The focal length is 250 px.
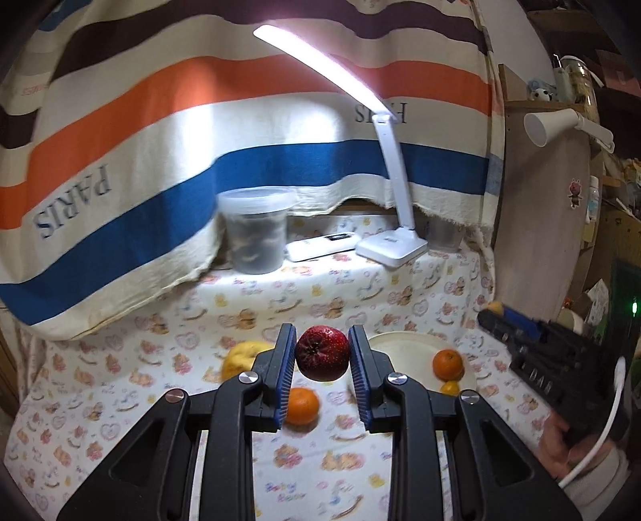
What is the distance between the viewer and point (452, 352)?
31.8 centimetres

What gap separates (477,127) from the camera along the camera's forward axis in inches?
10.82

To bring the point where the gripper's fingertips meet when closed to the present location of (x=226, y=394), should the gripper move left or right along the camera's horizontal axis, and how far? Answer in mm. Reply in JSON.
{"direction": "left", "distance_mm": 29}

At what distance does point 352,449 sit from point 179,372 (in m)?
0.270

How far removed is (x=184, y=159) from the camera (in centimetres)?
21.6

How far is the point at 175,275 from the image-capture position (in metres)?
0.253

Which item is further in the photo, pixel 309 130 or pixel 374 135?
pixel 374 135

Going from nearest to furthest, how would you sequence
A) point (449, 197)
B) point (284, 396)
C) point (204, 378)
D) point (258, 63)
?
point (284, 396)
point (258, 63)
point (204, 378)
point (449, 197)

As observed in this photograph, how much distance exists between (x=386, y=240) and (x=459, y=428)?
369 mm

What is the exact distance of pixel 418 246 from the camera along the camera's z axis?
39.8 centimetres

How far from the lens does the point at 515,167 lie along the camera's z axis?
34.4 centimetres

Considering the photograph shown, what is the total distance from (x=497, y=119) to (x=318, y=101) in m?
0.288

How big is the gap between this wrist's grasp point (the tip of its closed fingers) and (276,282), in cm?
20.2

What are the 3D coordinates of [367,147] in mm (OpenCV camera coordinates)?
(87, -213, 394)

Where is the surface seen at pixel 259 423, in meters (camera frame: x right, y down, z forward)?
(-0.018, 0.047, 0.062)

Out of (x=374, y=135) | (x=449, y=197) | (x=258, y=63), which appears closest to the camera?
(x=258, y=63)

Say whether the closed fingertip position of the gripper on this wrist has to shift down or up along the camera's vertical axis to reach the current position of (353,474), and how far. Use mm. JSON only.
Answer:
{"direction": "down", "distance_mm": 188}

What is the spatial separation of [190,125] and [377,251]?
1.006ft

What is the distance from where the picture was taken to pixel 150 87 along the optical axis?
16.3 cm

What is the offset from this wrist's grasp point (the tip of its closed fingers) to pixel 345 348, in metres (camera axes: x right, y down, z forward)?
(0.012, 0.001, -0.024)

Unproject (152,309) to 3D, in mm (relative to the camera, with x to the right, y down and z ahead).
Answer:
(-230, 58, 279)

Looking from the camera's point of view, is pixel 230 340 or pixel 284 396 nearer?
pixel 284 396

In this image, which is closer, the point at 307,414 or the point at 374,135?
the point at 307,414

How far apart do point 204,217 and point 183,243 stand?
4.1 cm

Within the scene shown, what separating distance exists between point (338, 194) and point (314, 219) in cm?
6.6

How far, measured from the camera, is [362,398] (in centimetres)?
7.5

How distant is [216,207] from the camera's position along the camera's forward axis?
0.960 ft
